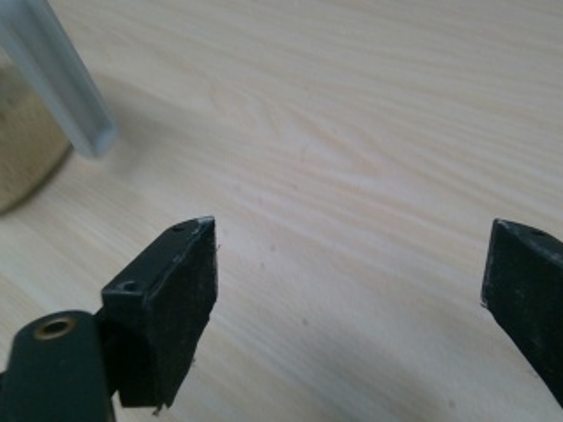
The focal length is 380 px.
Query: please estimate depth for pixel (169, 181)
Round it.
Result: 19 cm.
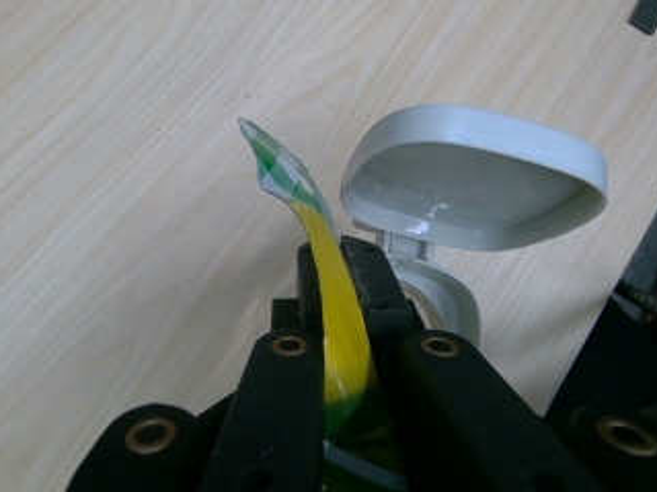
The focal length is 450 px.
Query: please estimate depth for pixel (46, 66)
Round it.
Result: 27 cm.
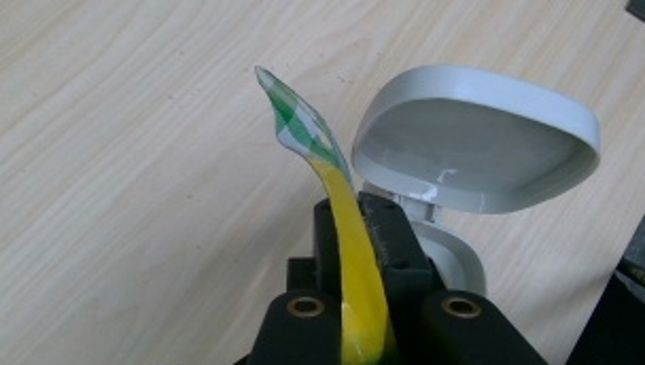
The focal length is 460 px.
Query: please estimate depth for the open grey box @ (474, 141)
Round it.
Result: 16 cm.
